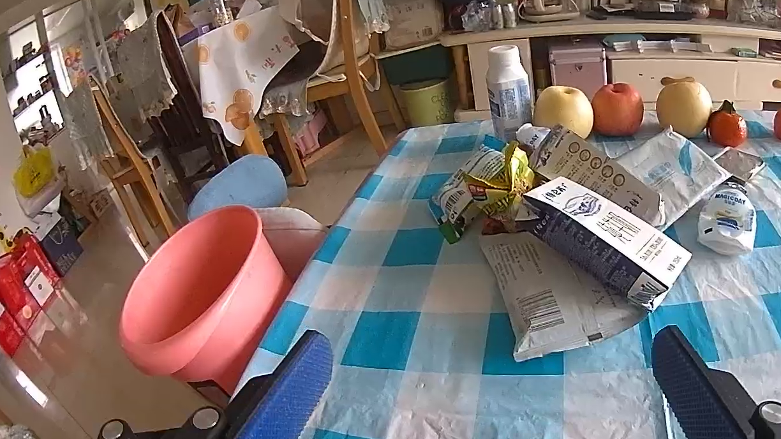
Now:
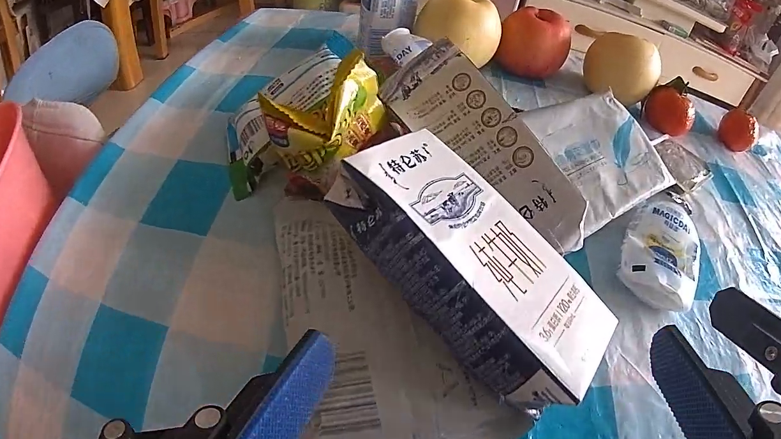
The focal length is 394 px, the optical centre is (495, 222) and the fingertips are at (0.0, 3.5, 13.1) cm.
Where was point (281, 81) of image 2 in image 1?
[463, 170]
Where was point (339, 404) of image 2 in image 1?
[539, 314]
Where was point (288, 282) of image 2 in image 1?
[499, 271]
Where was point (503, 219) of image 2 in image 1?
[613, 211]
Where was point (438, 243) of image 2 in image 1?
[580, 221]
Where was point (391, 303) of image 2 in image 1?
[562, 265]
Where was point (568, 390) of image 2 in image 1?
[661, 282]
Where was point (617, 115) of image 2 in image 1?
[678, 143]
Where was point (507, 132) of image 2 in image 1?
[607, 169]
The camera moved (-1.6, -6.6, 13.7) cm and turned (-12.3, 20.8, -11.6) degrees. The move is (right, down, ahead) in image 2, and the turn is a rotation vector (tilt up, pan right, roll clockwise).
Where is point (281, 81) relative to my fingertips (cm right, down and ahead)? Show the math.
Same point in image 1: (463, 170)
Lens distortion: too large to triangulate
Depth by eye ≈ 21.3 cm
Right of the camera ≈ -13.7 cm
Down from the camera ≈ -9.0 cm
Offset = (right, down, depth) − fingertips = (-13.7, -9.0, 21.3) − (0.0, 3.5, 13.1) = (-13.7, -12.5, 8.2) cm
Between the fingers? no
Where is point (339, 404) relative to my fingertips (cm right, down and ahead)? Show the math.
Same point in image 1: (539, 314)
Lens distortion: too large to triangulate
Depth by eye ≈ 12.5 cm
Right of the camera ≈ -5.7 cm
Down from the camera ≈ 6.7 cm
Offset = (right, down, depth) − fingertips = (-5.7, 6.7, 12.5) − (0.0, 3.5, 13.1) = (-5.7, 3.2, -0.6) cm
Between the fingers? no
